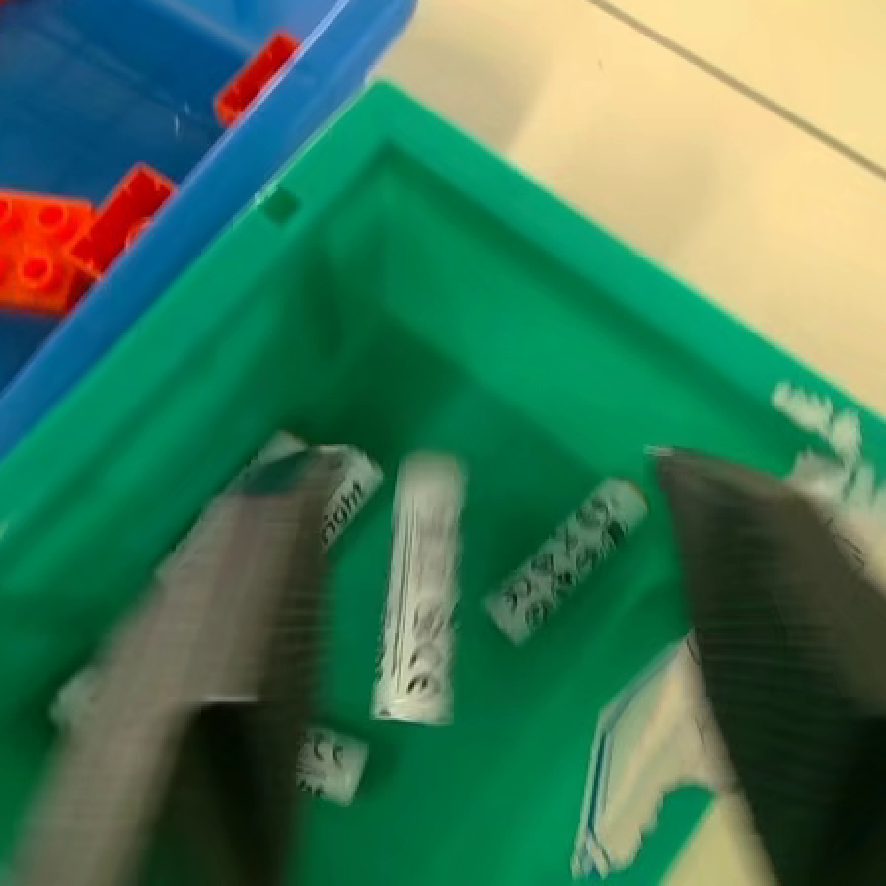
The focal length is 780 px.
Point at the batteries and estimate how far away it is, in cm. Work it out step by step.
Location: (421, 589)
Edges: (388, 584), (459, 592)
Apparent span = √((459 − 388)² + (592 − 584)²) = 71 px
True span ≈ 1.6 cm
Distance from the camera = focal length × true span / apparent span = 780 × 1.6 / 71 = 17.6 cm
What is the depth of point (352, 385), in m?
0.208
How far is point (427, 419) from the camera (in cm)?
20.7
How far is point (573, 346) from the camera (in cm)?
16.5
